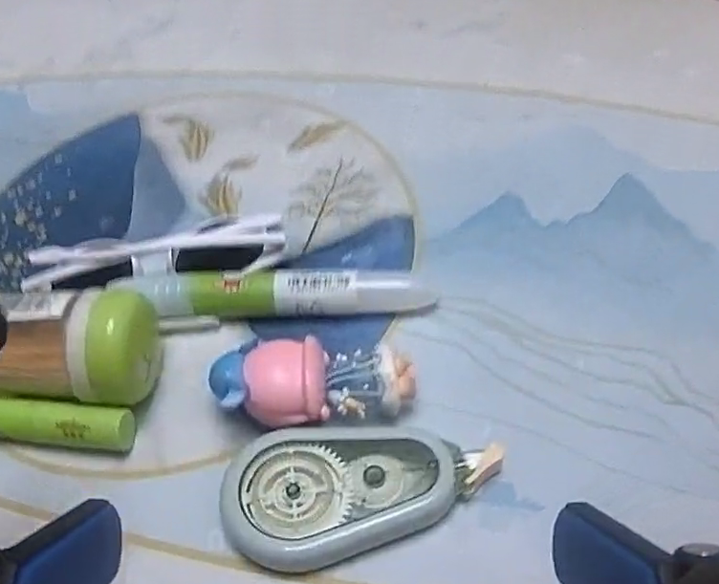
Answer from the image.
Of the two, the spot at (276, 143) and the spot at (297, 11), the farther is the spot at (297, 11).
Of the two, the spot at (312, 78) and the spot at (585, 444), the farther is the spot at (312, 78).
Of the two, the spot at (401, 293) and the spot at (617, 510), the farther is the spot at (401, 293).
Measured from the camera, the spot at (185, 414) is 27.5 cm away.
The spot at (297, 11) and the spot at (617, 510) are 39.1 cm apart.
